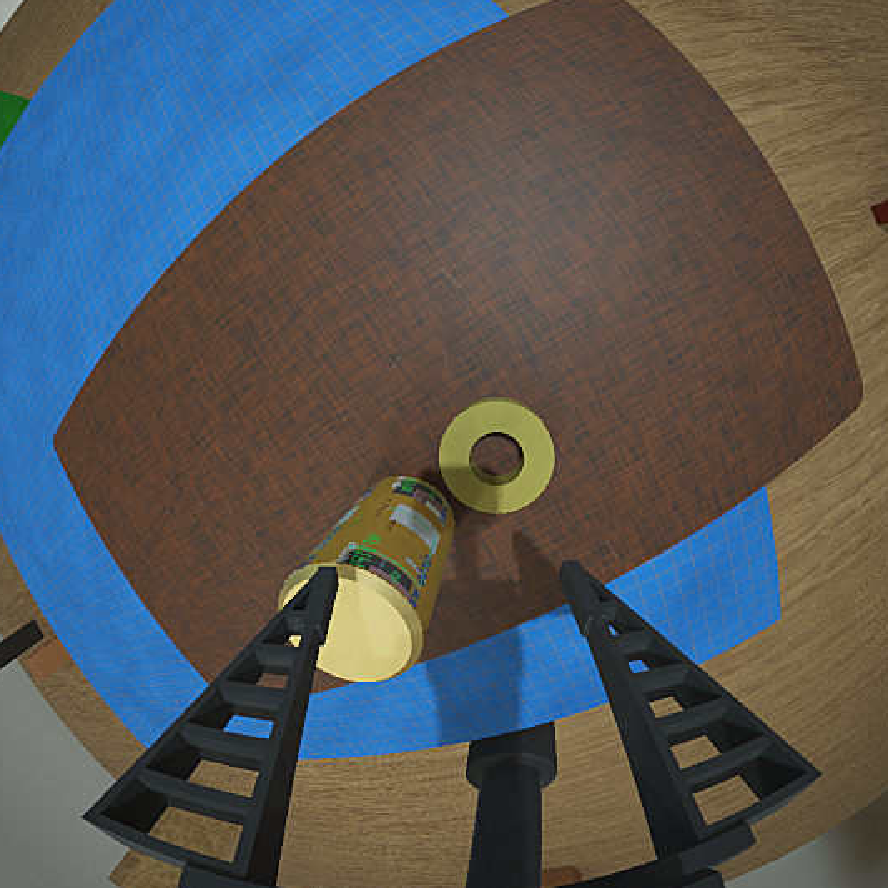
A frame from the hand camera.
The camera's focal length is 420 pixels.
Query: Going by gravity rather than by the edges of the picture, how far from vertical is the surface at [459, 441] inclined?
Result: 90°.
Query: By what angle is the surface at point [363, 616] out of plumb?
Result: 90°.
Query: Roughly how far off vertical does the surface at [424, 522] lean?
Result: 0°.
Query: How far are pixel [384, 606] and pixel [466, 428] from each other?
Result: 12 centimeters.
